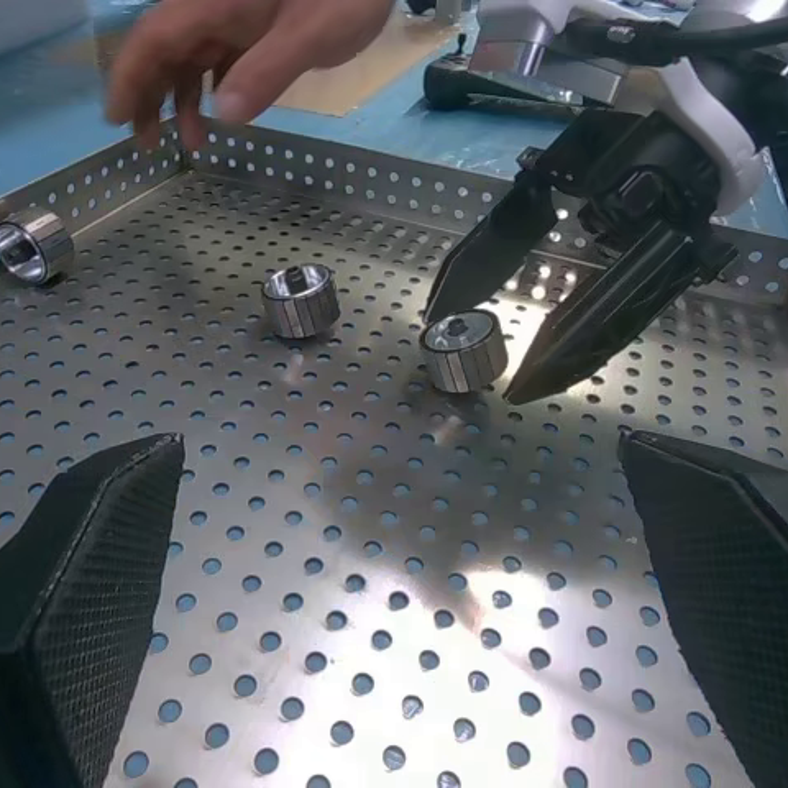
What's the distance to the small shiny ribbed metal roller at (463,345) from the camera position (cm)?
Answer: 26.2 centimetres
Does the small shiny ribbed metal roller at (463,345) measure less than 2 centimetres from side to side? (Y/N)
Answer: N
